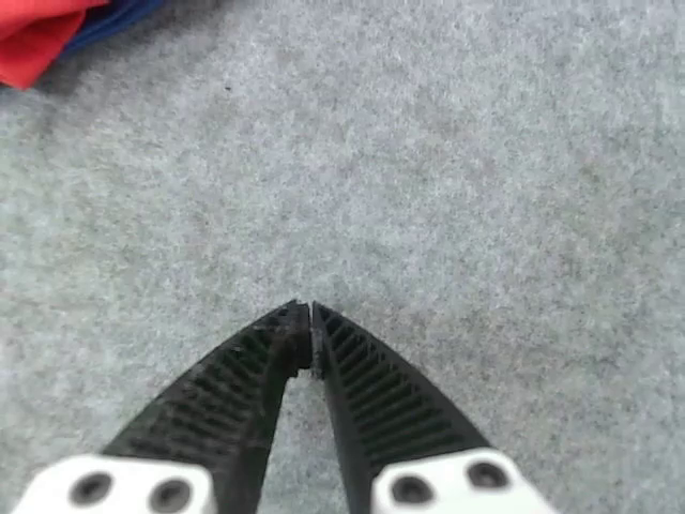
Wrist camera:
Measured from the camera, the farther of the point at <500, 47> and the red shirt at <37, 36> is the point at <500, 47>.
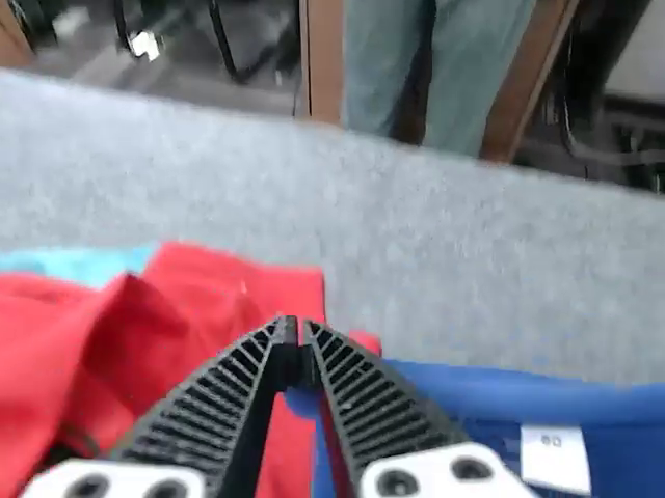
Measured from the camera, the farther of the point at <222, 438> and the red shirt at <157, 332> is the red shirt at <157, 332>.
